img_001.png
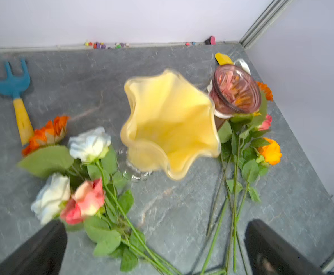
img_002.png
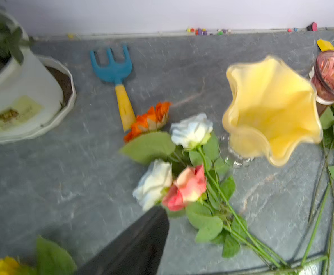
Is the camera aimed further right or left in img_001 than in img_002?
right

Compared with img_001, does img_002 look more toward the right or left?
left

